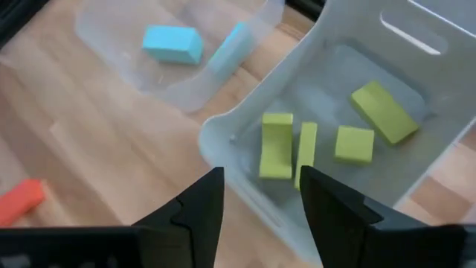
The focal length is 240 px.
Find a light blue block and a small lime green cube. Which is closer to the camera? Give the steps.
Light blue block: at (172, 43), depth ≈ 26.6 cm
Small lime green cube: at (354, 144), depth ≈ 21.2 cm
Comparison: 21.2 < 26.6
Closer to the camera: small lime green cube
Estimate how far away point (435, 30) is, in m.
0.18
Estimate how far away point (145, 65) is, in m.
0.31
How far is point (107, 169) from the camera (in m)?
0.28
